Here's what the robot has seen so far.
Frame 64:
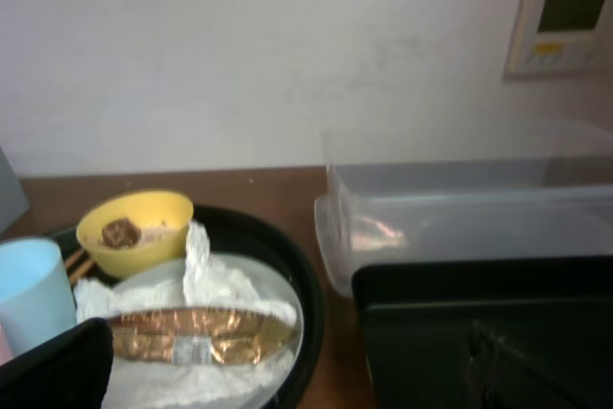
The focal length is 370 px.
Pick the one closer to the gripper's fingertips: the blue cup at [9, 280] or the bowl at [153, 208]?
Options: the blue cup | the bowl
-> the blue cup
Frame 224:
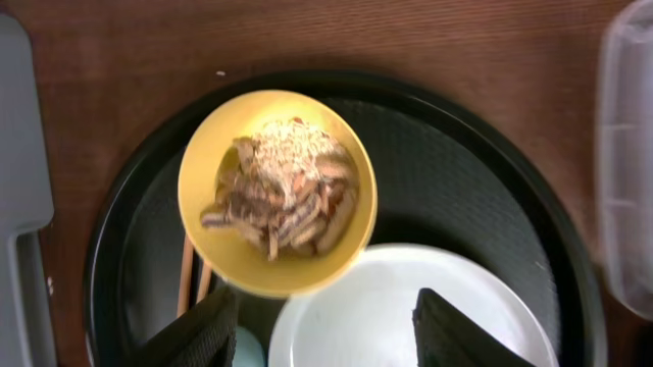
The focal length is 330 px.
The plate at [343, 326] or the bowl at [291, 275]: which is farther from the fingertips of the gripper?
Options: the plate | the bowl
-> the plate
